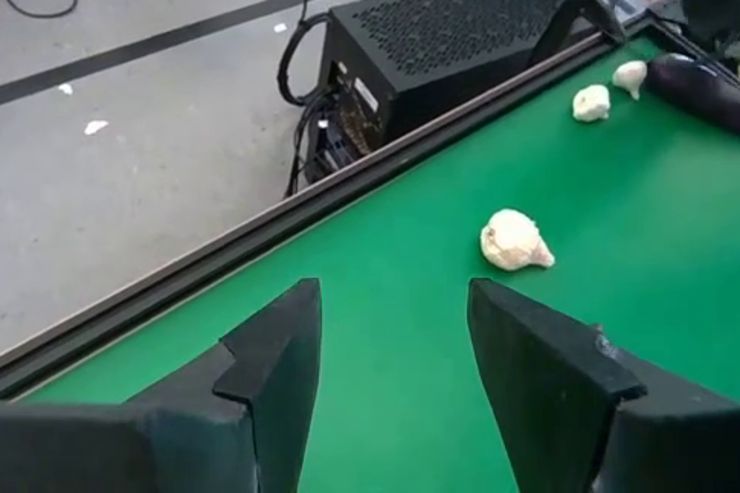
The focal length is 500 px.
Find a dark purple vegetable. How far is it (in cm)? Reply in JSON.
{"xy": [684, 81], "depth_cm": 51.4}
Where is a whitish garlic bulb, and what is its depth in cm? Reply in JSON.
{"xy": [514, 246], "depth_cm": 36.9}
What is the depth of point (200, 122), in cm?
148.5
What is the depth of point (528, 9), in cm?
105.8
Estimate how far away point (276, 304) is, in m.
0.090
